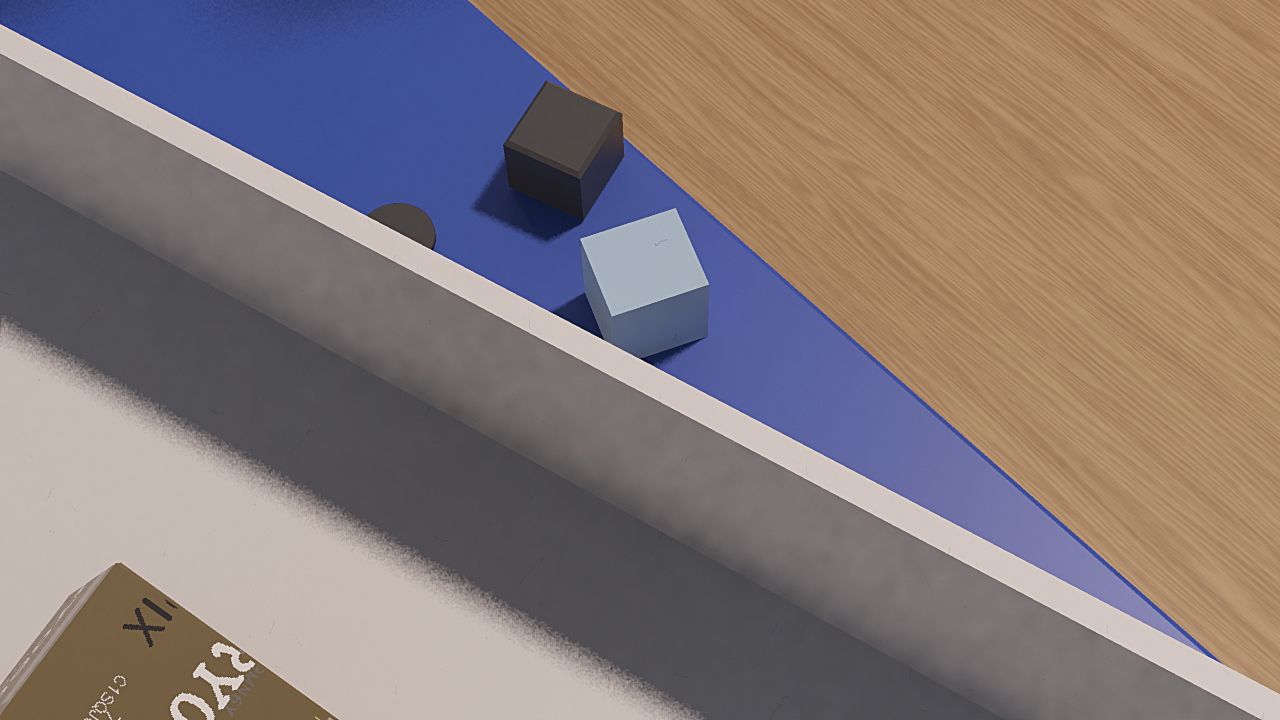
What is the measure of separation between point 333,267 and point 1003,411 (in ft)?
3.74

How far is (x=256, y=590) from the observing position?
473mm

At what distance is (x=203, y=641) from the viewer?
376mm

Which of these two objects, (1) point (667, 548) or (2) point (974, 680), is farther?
(1) point (667, 548)

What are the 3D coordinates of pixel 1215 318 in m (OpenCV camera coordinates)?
(0.456, -0.033, 1.569)

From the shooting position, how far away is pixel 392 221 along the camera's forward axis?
523 mm

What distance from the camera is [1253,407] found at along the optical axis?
1.53 meters

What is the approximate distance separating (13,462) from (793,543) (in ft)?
0.64

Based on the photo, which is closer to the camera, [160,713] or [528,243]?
[160,713]

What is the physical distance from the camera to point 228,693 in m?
0.38

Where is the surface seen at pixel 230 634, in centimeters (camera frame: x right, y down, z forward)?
(-9.7, 6.5, 46.8)

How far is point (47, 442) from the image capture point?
49.2 centimetres

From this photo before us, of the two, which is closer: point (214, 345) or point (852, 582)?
point (852, 582)

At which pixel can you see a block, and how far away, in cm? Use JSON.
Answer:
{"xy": [646, 285], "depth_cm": 48.4}

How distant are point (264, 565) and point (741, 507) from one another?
0.12 metres

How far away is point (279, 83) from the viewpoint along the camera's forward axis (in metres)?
0.55

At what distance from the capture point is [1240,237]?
160.2 centimetres

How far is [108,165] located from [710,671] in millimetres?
189
